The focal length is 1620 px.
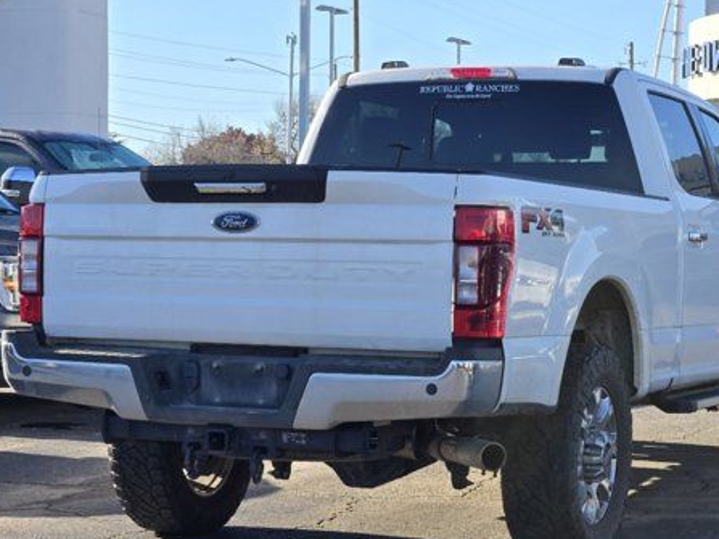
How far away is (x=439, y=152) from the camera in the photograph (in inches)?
317

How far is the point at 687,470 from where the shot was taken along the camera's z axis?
9054 mm

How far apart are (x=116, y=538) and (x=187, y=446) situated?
111 centimetres

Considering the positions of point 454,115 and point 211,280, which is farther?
point 454,115

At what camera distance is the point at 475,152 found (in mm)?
7987

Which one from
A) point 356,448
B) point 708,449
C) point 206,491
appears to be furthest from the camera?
point 708,449

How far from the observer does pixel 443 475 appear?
29.4 feet

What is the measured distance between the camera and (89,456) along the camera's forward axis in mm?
9527

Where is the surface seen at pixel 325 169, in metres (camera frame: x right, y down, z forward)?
(-0.12, -0.36, 5.93)

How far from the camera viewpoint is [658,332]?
742 cm

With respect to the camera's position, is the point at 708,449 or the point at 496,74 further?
the point at 708,449

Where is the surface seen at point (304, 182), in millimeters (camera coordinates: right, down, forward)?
(-200, -318, 5942)

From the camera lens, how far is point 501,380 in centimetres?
572

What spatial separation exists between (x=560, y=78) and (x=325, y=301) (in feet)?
8.21

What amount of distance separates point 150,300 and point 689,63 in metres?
38.9

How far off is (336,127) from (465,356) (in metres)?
2.91

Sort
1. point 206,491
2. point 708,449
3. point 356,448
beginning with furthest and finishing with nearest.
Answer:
1. point 708,449
2. point 206,491
3. point 356,448

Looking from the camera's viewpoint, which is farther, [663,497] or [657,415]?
[657,415]

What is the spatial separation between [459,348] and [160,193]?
1358 mm

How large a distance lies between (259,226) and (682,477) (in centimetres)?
375

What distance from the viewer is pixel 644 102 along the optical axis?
311 inches

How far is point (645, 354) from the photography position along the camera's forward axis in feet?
23.8

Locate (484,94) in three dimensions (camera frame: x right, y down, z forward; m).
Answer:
(0.62, -0.87, 8.02)
